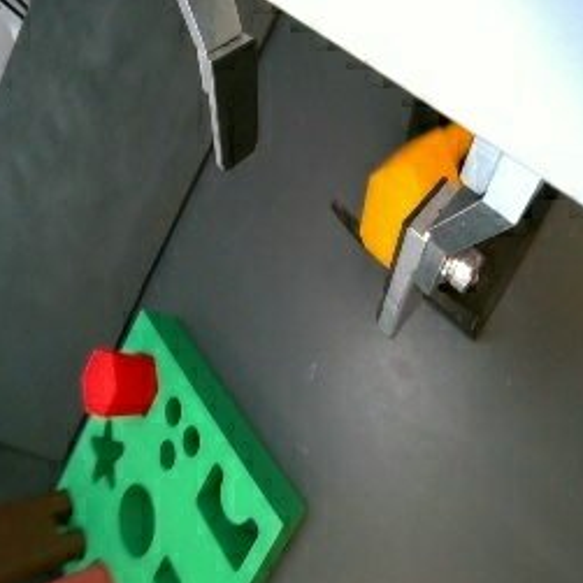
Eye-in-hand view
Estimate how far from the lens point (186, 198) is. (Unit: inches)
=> Close to 17.9 inches.
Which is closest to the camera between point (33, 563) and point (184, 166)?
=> Closer: point (33, 563)
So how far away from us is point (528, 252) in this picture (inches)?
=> About 11.1 inches.
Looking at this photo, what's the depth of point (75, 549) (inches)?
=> 14.9 inches.
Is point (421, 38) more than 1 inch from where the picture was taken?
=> Yep.
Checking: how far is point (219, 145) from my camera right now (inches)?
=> Around 6.3 inches.
